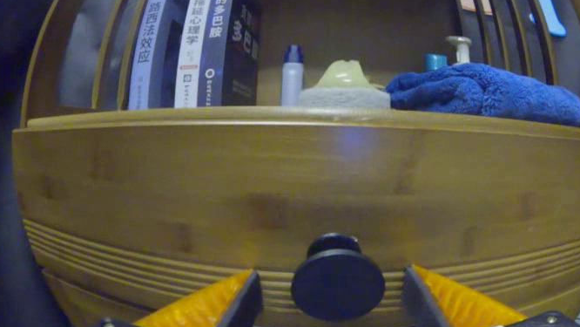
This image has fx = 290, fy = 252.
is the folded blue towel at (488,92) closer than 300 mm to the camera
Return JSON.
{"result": true}
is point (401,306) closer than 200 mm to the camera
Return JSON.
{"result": true}
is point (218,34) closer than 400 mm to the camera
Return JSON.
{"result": true}
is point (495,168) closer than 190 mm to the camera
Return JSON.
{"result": true}
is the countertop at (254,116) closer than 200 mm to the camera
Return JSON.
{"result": true}
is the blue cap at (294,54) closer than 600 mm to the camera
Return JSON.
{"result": true}
